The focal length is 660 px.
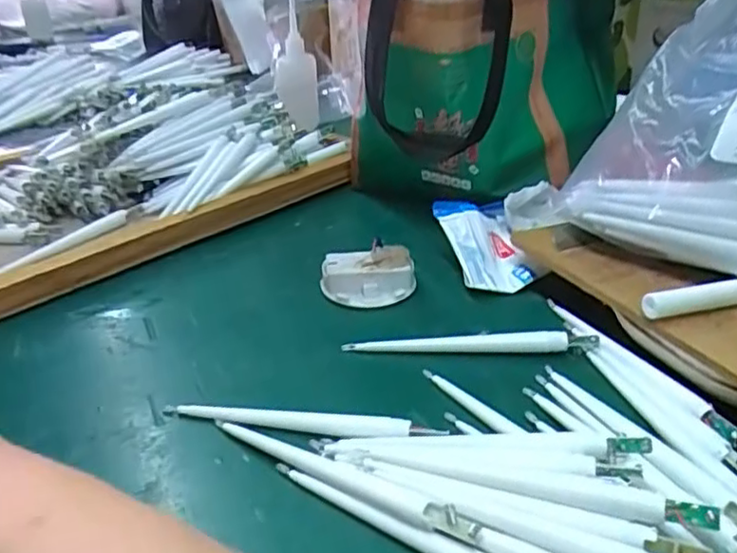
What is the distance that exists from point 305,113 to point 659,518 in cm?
71.2

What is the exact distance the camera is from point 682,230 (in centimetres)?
36.2

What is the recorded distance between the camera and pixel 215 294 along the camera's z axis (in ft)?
1.477

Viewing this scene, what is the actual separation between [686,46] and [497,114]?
0.140 metres

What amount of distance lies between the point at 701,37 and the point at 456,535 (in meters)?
0.316

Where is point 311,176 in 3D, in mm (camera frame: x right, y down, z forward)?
(-52, -90, 592)

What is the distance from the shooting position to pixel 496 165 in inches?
20.82

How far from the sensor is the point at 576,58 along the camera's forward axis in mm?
530

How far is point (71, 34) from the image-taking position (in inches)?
71.54

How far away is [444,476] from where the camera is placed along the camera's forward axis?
0.275 m

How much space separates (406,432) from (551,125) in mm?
321

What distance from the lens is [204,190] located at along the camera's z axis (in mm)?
569

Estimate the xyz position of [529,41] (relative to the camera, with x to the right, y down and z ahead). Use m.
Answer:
(0.121, -0.177, 0.493)

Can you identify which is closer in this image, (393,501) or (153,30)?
(393,501)

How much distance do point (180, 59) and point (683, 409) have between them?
0.983m

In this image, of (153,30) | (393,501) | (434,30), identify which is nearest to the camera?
(393,501)

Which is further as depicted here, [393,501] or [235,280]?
[235,280]

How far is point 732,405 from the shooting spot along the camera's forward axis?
0.312 metres

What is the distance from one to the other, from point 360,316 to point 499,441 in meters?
0.152

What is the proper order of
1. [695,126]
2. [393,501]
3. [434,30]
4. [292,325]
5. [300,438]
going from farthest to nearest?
[434,30]
[292,325]
[695,126]
[300,438]
[393,501]

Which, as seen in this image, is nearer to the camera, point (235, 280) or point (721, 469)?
point (721, 469)

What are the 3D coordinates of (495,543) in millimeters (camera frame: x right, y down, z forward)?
(47, 100, 246)

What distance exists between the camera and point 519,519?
25.2cm
